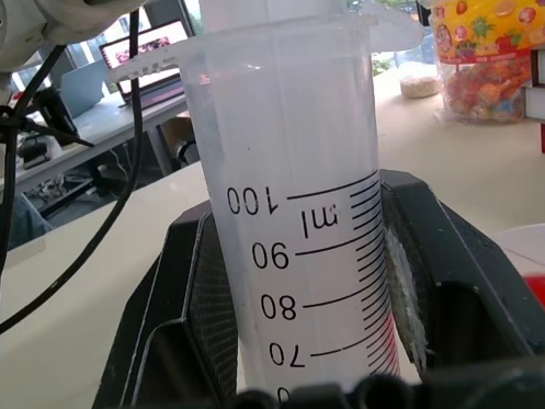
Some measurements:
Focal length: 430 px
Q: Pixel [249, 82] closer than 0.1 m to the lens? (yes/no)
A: yes
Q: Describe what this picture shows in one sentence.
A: A black gripper holds a large translucent plastic syringe upside down over a pale table, with a colourful bag of sweets and a desk with laptops in the background.
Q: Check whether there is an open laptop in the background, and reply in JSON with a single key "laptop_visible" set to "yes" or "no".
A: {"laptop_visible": "yes"}
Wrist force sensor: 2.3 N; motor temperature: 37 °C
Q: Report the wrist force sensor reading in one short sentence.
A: The wrist force sensor reads 2.3 N.
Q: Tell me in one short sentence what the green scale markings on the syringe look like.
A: The scale markings on the syringe are black, not green, and are lines with upside-down numbers.
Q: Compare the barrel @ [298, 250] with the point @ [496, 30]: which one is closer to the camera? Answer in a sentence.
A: I'd say the barrel.
